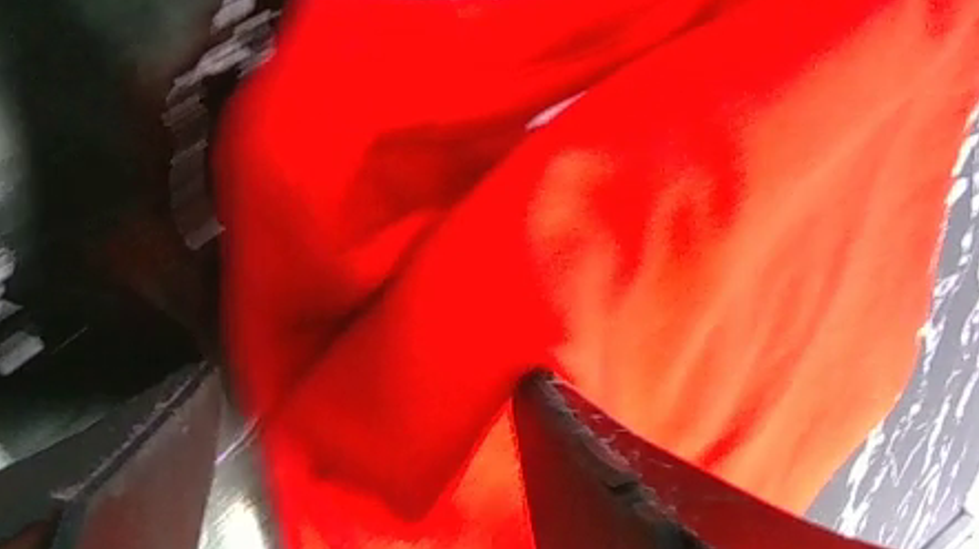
If the end effector travels 3.6cm straight along where it's pointed, does it stop short of the red cloth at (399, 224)? no
